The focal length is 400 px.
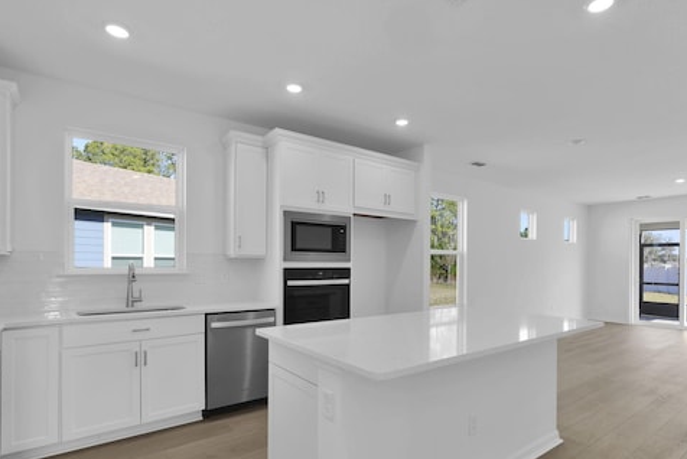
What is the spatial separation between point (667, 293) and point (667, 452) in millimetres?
6607

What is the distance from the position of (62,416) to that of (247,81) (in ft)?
8.74

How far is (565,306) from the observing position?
793 cm

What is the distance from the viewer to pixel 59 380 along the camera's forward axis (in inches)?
106

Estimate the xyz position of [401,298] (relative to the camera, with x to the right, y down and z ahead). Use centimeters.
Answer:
(71, 83, 465)

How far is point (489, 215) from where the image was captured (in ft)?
21.5

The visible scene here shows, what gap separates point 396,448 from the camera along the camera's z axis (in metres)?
1.77

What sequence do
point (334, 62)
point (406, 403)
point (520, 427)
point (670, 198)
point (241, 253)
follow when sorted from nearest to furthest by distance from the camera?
point (406, 403) → point (520, 427) → point (334, 62) → point (241, 253) → point (670, 198)

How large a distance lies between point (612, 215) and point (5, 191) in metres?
9.75

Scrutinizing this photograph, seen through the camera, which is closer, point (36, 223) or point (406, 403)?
point (406, 403)

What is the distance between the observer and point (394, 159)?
173 inches

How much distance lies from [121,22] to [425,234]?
329cm

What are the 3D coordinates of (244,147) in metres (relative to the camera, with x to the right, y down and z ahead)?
(-0.90, -0.73, 3.79)

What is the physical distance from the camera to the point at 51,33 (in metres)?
2.61

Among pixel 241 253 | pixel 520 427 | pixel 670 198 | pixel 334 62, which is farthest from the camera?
pixel 670 198

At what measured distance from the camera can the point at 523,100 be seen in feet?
10.9

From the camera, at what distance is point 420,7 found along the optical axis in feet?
7.18

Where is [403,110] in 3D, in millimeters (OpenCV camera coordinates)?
(549, -1055, 3623)

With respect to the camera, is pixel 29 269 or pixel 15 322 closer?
pixel 15 322

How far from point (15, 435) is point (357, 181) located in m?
3.26

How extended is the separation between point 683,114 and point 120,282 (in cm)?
509

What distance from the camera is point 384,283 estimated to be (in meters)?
4.93
